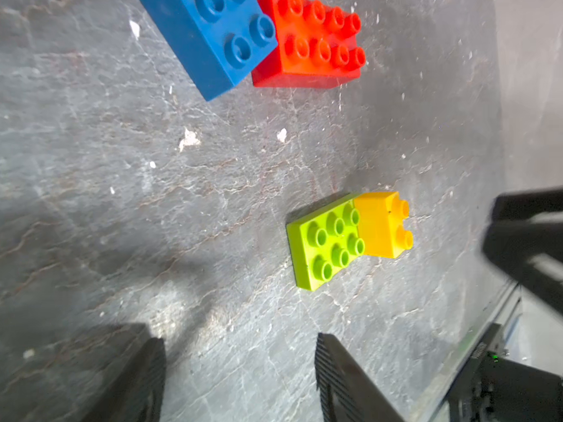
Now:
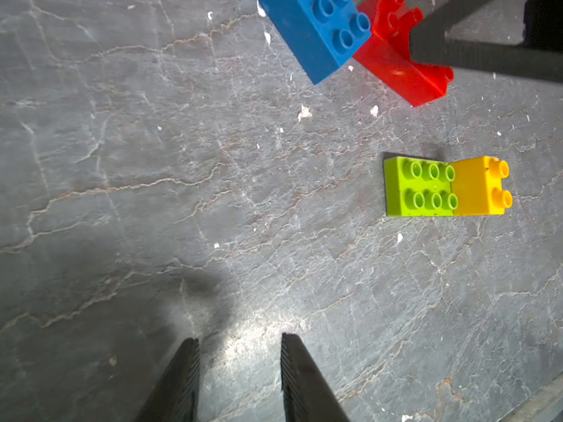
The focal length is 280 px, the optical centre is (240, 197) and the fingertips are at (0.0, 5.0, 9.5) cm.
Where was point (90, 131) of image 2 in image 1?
out of view
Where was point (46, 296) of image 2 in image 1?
out of view
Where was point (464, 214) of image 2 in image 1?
[369, 254]
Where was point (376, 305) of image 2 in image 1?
[273, 368]
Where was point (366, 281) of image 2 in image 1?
[262, 342]
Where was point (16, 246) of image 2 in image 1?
out of view
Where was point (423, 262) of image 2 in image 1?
[326, 303]
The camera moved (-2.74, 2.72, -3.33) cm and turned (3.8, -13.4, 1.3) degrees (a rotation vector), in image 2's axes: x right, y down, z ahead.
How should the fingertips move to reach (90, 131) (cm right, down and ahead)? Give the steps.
In image 1: out of view, so can't triangulate
Depth by eye ≈ 10.2 cm
Right of the camera ≈ -5.4 cm
Down from the camera ≈ -2.2 cm
Offset = (right, down, depth) - fingertips = (-5.4, -2.2, 10.2) - (0.0, 5.0, 9.5) = (-5.4, -7.2, 0.7) cm
Is that point where the fingertips would close? no
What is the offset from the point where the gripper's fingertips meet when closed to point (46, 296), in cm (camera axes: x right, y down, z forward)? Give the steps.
In image 1: out of view, so can't triangulate
Depth by eye ≈ 9.1 cm
Right of the camera ≈ -6.3 cm
Down from the camera ≈ 3.0 cm
Offset = (right, down, depth) - fingertips = (-6.3, 3.0, 9.1) - (0.0, 5.0, 9.5) = (-6.3, -2.0, -0.4) cm
Is that point where the fingertips would close? no
